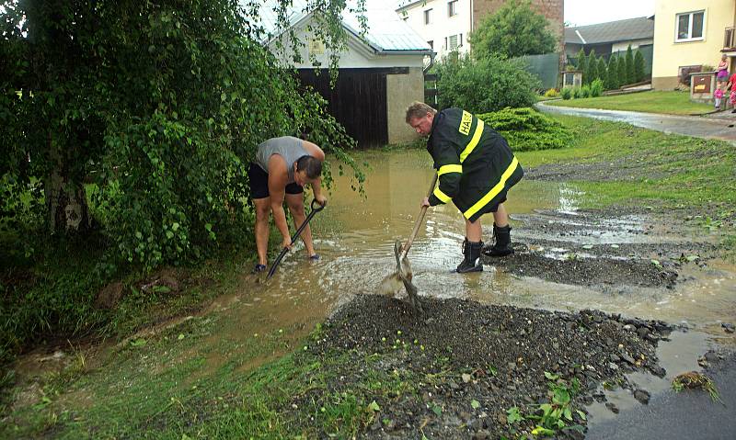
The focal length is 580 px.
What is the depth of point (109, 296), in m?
5.230
